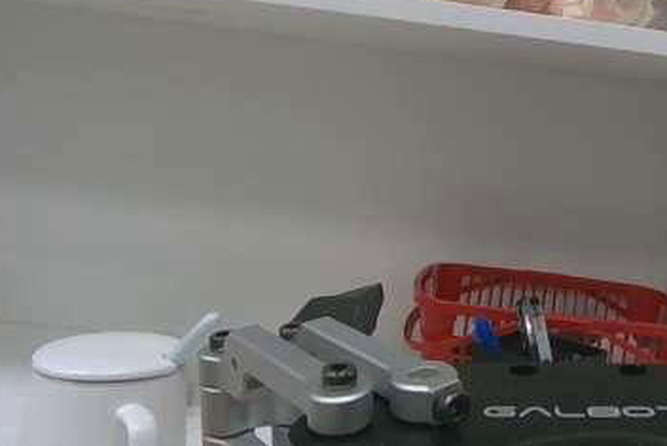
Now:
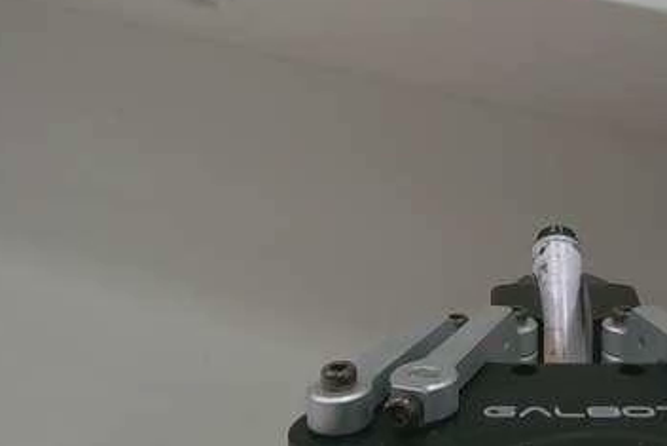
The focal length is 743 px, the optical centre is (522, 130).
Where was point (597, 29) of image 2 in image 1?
[468, 35]
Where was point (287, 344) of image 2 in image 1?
[279, 231]
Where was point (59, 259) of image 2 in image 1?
[97, 195]
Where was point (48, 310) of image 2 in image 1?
[97, 231]
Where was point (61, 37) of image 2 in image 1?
[55, 29]
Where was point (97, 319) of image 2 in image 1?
[137, 233]
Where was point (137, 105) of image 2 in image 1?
[131, 77]
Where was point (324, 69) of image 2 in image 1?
[272, 37]
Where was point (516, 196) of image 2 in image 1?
[423, 114]
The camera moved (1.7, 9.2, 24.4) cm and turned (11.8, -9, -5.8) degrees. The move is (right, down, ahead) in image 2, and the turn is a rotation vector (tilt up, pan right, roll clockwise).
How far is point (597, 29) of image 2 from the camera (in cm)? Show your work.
Same point in image 1: (468, 35)
Lens distortion: small
Without the rotation = (468, 35) rotated by (-11.8, 9, 5.8) degrees = (587, 190)
Parallax in y = 190 − 29 = 161 px
Pixels from centre = 190 − 130 = 60 px
Depth = (focal length × move down − pixels from centre × move ahead) ÷ parallax = (743 × 9.2 − 60 × 24.4) ÷ 161 = (6835.6 − 1464) ÷ 161 = 5371.6 ÷ 161 = 33.4 cm
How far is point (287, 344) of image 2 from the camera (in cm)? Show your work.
Same point in image 1: (279, 231)
Lens distortion: small
Without the rotation = (279, 231) rotated by (-11.8, 9, 5.8) degrees = (378, 366)
Parallax in x = 378 − 287 = 91 px
Pixels from centre = 378 − 522 = -144 px
Depth = (focal length × move right − pixels from centre × move ahead) ÷ parallax = (743 × 1.7 − (-144) × 24.4) ÷ 91 = (1263.1 − (-3513.6)) ÷ 91 = 4776.7 ÷ 91 = 52.5 cm
